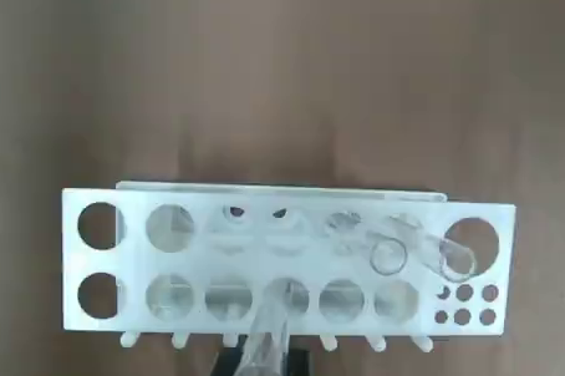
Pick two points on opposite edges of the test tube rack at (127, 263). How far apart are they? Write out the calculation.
Actual size ~ 21.8 cm
Edges: (62, 259), (509, 269)
Size in the image = sqrt((509 - 62)**2 + (269 - 259)**2) = 447 px
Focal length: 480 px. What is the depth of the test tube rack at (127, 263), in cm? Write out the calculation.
Distance from the camera = focal length * actual size / size in the image = 480 * 21.8 / 447 = 23.4 cm
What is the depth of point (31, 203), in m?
0.314
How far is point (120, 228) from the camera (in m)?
0.236
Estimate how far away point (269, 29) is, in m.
0.314
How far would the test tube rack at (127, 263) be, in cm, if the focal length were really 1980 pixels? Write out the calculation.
Distance from the camera = focal length * actual size / size in the image = 1980 * 21.8 / 447 = 96.6 cm
